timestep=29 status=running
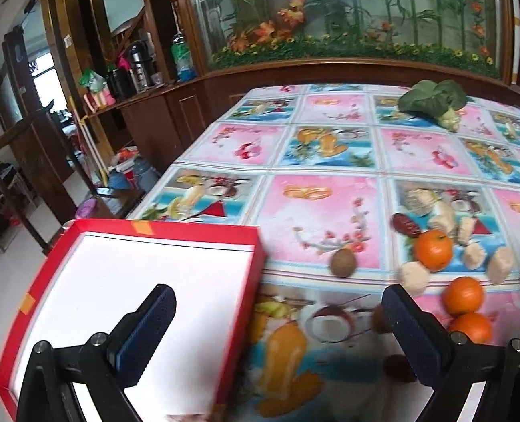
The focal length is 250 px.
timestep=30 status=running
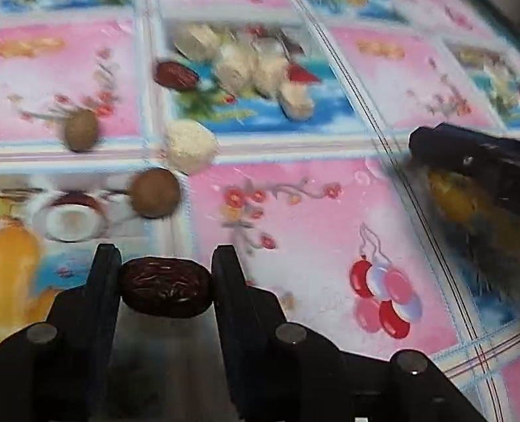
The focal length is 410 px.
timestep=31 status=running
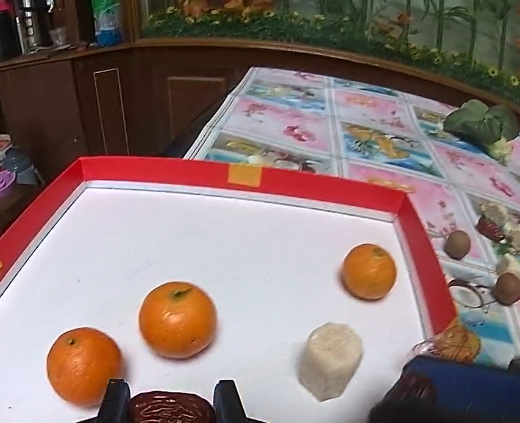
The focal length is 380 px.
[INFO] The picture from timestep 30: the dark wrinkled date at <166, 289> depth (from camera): 0.11 m
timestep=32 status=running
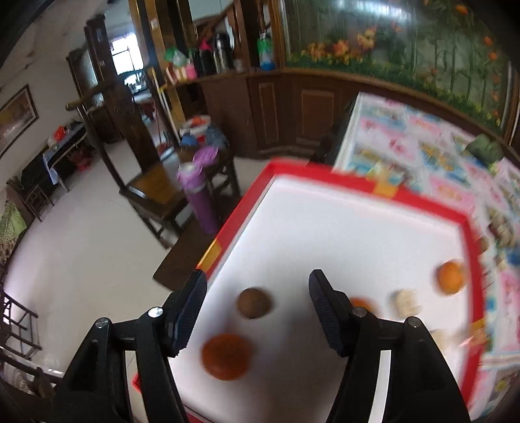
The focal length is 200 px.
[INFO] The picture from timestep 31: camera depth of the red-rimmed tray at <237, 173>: 0.29 m
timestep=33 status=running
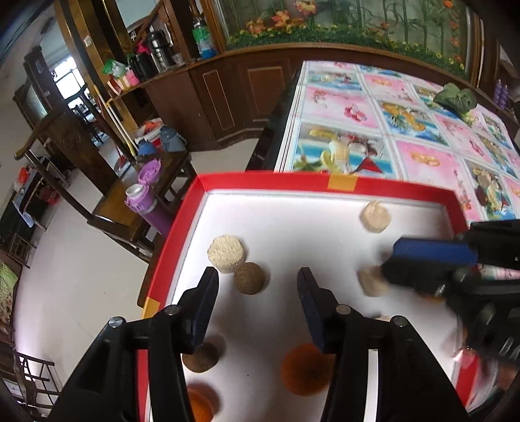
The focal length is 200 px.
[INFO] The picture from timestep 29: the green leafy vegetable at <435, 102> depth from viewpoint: 0.33 m
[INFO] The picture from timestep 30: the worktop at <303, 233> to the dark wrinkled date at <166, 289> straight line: 0.11 m
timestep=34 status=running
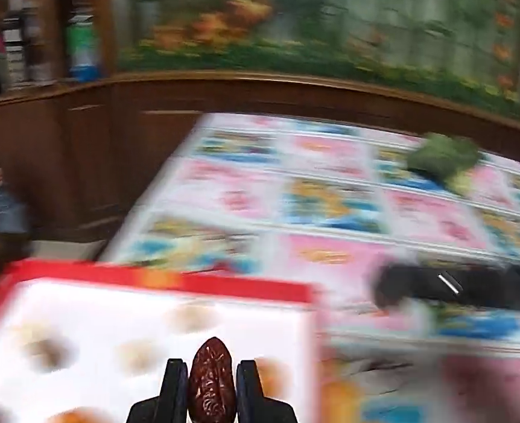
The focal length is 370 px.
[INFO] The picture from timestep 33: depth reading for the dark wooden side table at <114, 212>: 0.66 m
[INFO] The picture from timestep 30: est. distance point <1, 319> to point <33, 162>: 0.09 m
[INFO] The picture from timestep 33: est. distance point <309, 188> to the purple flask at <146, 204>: 0.35 m
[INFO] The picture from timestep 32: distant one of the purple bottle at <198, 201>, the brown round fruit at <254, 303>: the purple bottle
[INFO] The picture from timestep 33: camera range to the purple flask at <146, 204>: 0.38 m
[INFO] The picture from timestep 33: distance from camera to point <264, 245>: 0.17 m
